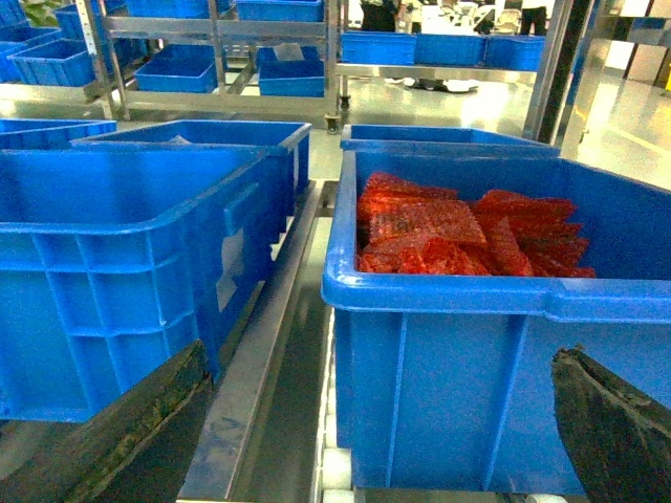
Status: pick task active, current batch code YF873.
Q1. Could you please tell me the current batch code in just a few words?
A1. Batch code YF873

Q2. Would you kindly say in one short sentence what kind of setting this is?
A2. It looks like a warehouse or industrial storage area with metal racks.

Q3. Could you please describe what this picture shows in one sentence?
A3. Large blue plastic crates stand on metal rails, one of them holding reddish mesh-like bags, with more blue containers on racks behind and dark gripper fingers at the lower edges.

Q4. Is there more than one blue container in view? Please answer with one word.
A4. Yes

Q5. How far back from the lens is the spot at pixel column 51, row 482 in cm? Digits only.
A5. 6.3

